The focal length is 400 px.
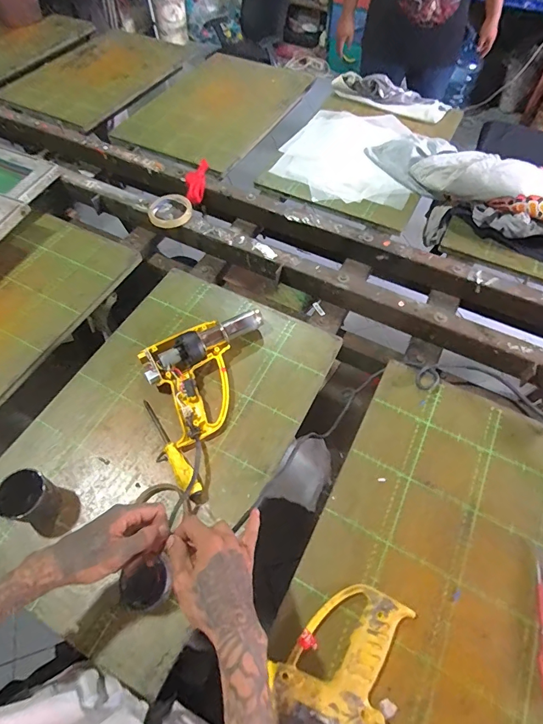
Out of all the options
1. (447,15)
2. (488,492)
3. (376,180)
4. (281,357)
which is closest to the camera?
(488,492)

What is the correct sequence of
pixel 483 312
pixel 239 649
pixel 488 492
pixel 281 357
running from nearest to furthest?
pixel 239 649, pixel 488 492, pixel 281 357, pixel 483 312

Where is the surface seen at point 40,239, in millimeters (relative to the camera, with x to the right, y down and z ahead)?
(-531, -284, 902)

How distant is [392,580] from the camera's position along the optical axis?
58.1 cm

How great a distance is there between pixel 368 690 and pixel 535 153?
130.6cm

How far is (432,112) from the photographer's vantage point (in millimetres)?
1181

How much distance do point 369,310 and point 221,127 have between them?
79.7 centimetres

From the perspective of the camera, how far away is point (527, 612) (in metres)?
0.551

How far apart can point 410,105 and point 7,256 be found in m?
1.207

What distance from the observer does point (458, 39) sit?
6.164 feet

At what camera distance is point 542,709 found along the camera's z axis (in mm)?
511

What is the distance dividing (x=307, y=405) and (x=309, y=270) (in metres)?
0.280

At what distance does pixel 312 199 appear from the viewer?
996 millimetres

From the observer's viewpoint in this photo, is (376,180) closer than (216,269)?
No

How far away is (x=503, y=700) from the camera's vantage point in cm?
50.7

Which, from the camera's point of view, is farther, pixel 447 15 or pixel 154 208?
pixel 447 15

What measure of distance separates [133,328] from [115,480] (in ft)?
0.942

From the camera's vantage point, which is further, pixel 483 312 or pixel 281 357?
pixel 483 312

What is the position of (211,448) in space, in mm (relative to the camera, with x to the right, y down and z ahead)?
(-98, 138, 667)

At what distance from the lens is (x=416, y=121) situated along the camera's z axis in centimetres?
118.1

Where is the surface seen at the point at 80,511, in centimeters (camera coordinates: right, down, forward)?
(-28.7, 22.2, 61.9)

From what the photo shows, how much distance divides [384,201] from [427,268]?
0.886 ft

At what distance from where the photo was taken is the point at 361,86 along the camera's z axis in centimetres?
119.4
